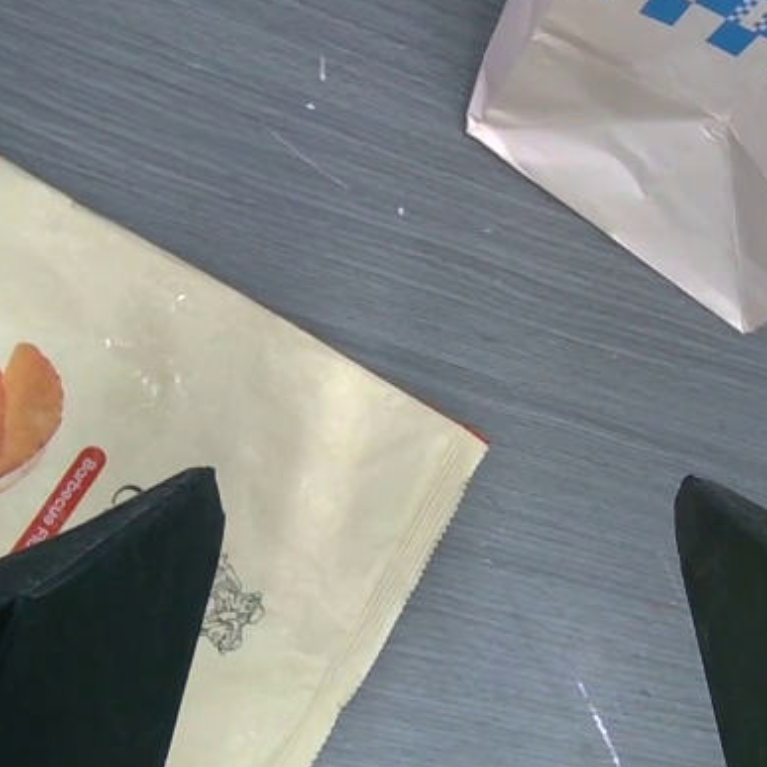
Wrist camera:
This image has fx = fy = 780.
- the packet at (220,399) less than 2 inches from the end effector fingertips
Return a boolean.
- False
